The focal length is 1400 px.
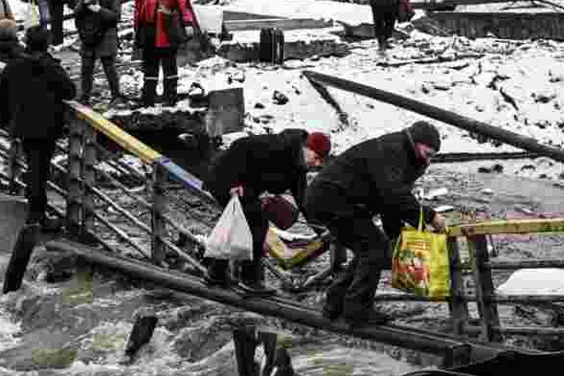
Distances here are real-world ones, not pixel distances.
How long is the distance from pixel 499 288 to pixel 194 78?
30.1 ft

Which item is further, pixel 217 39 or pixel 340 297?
pixel 217 39

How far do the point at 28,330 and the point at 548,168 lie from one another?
10191mm

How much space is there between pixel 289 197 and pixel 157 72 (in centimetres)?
211

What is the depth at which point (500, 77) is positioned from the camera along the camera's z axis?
69.6ft

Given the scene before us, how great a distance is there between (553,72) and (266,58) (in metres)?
4.60

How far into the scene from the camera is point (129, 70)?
19286mm

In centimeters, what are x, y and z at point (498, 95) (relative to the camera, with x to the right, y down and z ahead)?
(322, -138, 2083)

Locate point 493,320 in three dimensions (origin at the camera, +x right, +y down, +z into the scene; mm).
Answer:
(1345, 839, 8953)

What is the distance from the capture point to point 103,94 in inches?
694

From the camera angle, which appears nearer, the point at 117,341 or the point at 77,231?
the point at 117,341

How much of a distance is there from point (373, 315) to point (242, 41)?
477 inches

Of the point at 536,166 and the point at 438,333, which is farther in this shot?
the point at 536,166

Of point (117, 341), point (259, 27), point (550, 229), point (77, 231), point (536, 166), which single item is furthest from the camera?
point (259, 27)

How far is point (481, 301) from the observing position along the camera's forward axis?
8.89 meters

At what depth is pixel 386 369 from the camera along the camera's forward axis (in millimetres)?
9111

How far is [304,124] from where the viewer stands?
19.1 meters

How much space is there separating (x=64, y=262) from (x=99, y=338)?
170cm

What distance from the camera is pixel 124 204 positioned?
15.0m

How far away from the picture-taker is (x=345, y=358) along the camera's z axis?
9387 millimetres

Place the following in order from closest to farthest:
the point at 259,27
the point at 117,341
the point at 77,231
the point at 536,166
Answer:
the point at 117,341 < the point at 77,231 < the point at 536,166 < the point at 259,27

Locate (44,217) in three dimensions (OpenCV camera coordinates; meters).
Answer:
(-2.11, 0.26, 12.41)

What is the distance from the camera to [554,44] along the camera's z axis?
2339 cm
